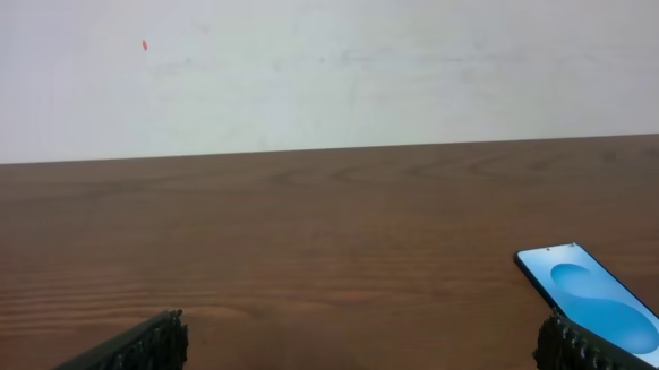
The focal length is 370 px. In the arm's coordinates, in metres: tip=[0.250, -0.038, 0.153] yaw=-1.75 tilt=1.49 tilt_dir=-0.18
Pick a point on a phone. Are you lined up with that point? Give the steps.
Phone: pixel (580, 289)
Going straight down, the gripper lands: below the image
Gap right in the image ≈ 0.195 m
Gap up in the image ≈ 0.178 m
Image right, in the arm's axes = (cos(yaw), sin(yaw)) = (cos(-1.75), sin(-1.75)) = (-0.178, -0.984)
Image up, in the arm's axes = (-sin(yaw), cos(yaw)) = (0.984, -0.178)
Move = gap right * image right + gap up * image up = 0.195 * (-0.178, -0.984) + 0.178 * (0.984, -0.178) = (0.140, -0.224) m
Target = tip + move = (0.250, -0.038) + (0.140, -0.224) = (0.390, -0.262) m
Length of the move = sqrt(0.140^2 + (-0.224)^2) = 0.264 m
Lined up (within 0.02 m)? 0.264 >= 0.02, so no
